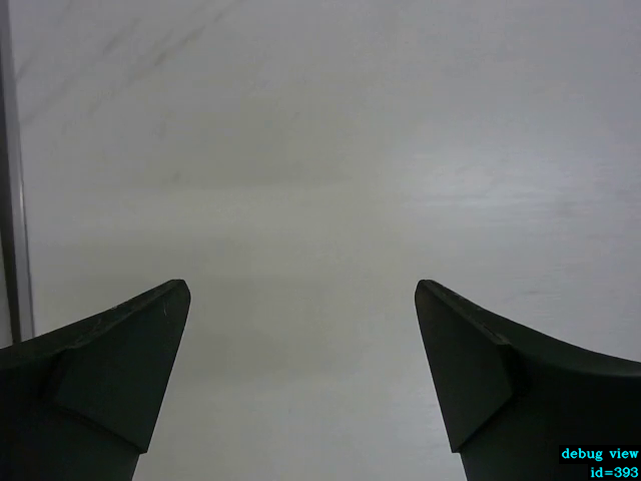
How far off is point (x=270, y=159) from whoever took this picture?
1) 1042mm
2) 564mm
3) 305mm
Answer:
3)
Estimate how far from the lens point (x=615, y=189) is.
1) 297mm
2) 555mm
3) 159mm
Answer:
1)
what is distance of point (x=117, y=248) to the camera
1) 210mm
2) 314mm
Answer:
2)
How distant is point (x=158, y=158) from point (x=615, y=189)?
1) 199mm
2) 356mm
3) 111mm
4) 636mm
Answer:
2)
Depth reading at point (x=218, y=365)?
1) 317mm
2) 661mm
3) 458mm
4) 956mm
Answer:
1)
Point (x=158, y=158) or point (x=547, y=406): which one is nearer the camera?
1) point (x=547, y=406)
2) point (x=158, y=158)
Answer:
1)
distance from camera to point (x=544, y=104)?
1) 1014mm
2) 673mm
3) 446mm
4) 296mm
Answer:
4)
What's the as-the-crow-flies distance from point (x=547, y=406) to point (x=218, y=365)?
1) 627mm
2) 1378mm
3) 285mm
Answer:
3)
